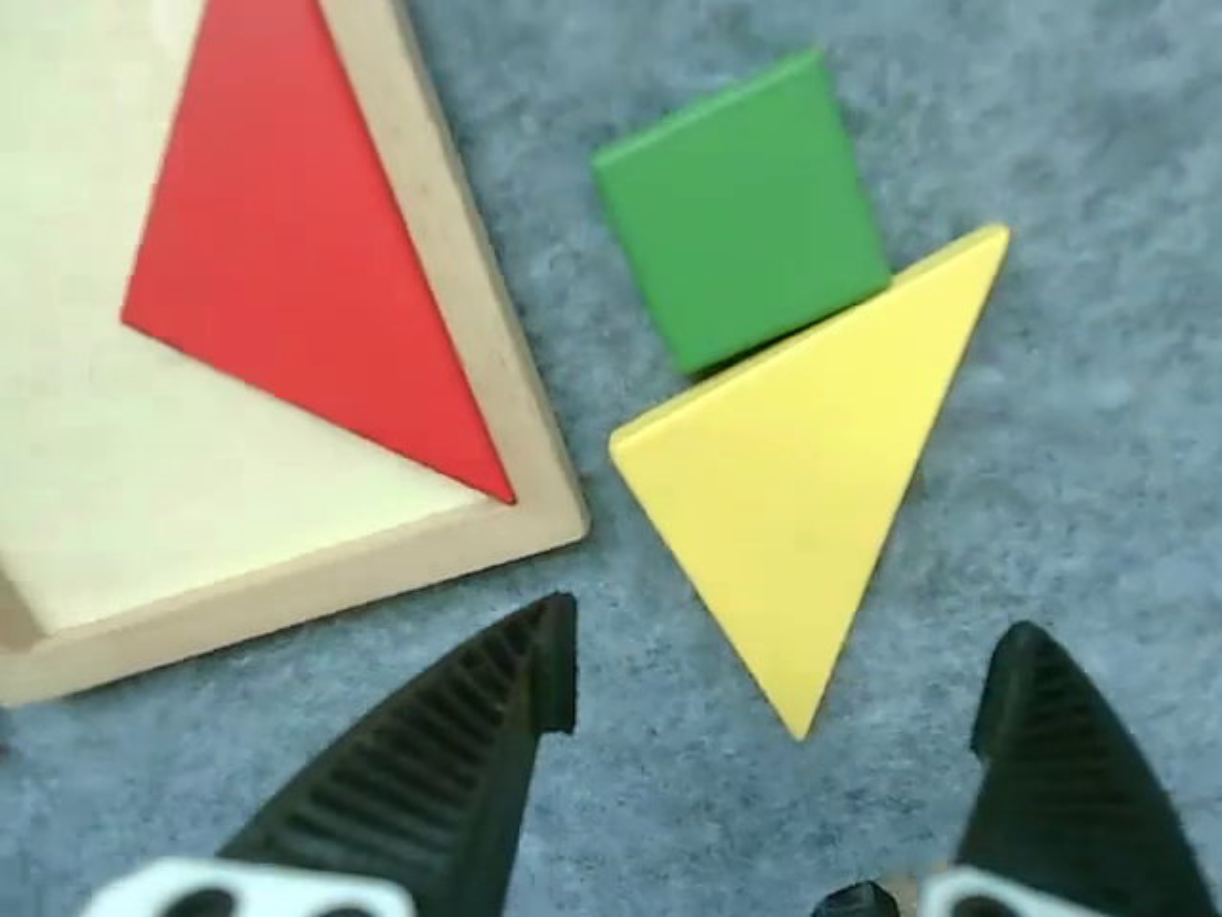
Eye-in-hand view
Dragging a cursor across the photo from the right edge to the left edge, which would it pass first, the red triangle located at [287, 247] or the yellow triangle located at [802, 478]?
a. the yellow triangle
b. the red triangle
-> a
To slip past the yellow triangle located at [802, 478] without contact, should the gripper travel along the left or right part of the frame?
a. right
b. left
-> b
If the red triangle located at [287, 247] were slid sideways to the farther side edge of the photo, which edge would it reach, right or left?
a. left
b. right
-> b
